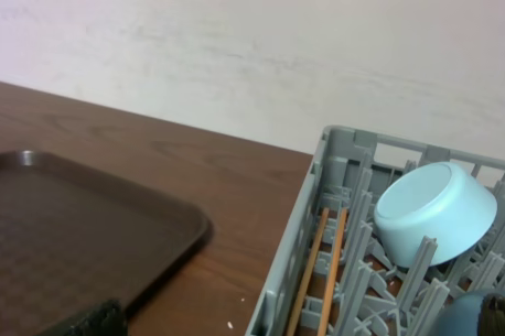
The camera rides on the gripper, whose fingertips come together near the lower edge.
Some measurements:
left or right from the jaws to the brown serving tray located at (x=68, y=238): left
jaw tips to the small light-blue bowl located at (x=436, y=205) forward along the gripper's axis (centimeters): 20.6
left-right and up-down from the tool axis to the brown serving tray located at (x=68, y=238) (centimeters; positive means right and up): -22.4, -11.2
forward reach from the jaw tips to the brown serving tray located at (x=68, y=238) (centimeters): 22.9
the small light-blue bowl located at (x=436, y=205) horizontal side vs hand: right
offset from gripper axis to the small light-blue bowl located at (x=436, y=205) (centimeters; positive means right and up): 12.0, -6.3
